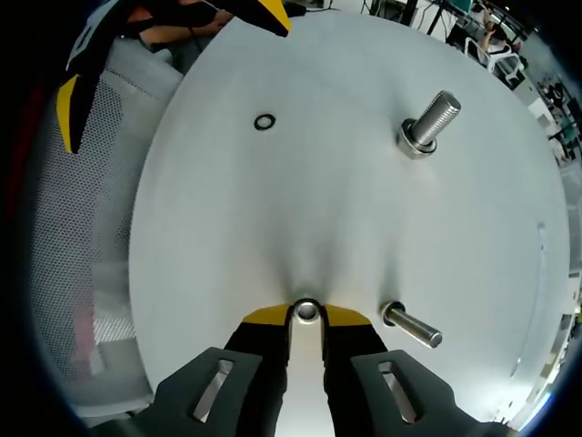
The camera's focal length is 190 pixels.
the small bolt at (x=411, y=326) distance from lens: 83 millimeters
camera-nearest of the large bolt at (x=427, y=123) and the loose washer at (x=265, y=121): The large bolt
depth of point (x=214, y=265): 130 millimeters
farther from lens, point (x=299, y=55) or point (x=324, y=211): Point (x=299, y=55)
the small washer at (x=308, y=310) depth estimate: 119 millimeters
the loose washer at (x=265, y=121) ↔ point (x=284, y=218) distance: 87 millimeters
